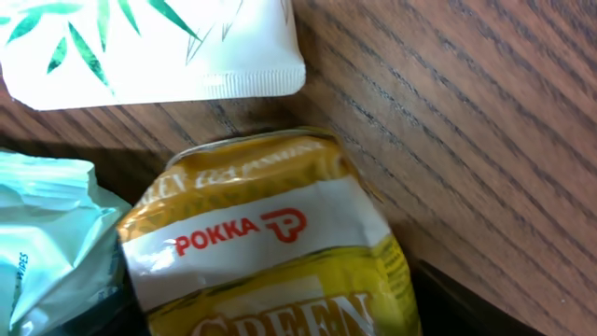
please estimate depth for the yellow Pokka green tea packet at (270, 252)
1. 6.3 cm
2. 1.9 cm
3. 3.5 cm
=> 1.
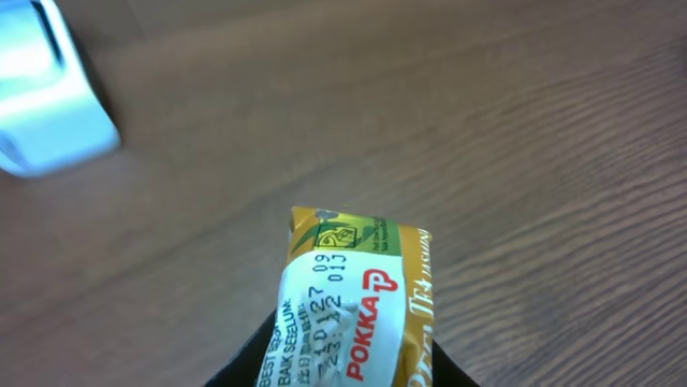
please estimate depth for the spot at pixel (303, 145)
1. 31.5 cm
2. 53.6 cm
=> 1.
